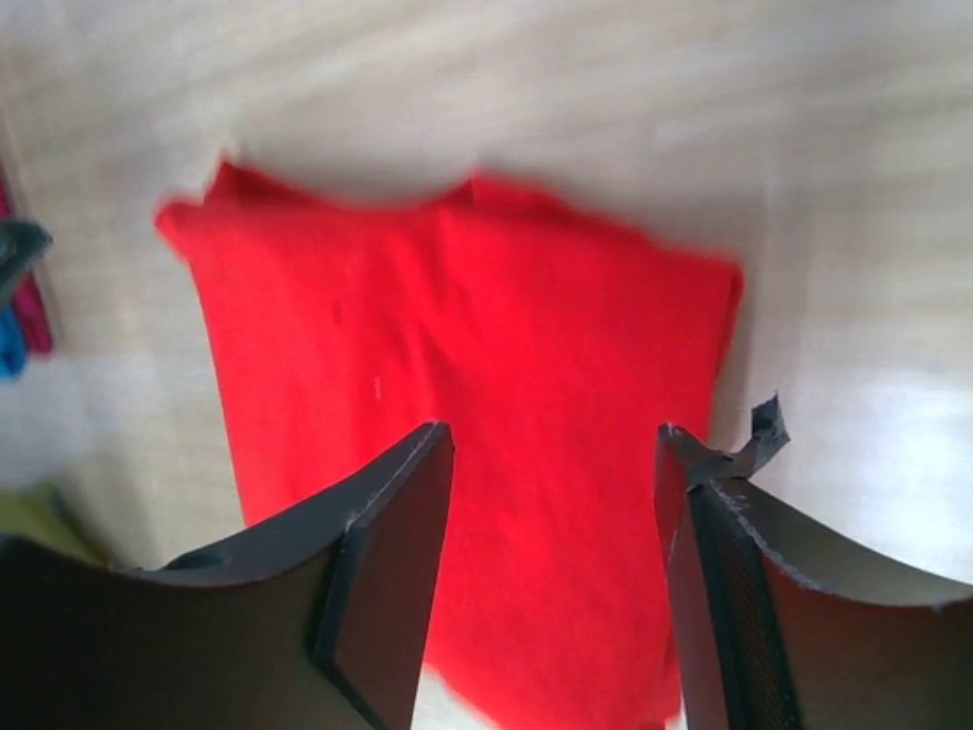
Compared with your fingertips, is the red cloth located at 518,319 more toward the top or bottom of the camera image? The red cloth located at 518,319 is nearer the top of the camera image than the fingertips.
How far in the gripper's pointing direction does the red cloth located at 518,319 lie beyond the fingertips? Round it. For the fingertips to be even with the red cloth located at 518,319, the arm must advance 0.07 m.
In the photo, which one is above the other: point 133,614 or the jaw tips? The jaw tips appear above point 133,614 in the photo.
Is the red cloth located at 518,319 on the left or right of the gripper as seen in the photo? Relative to my fingers, the red cloth located at 518,319 is on my left.
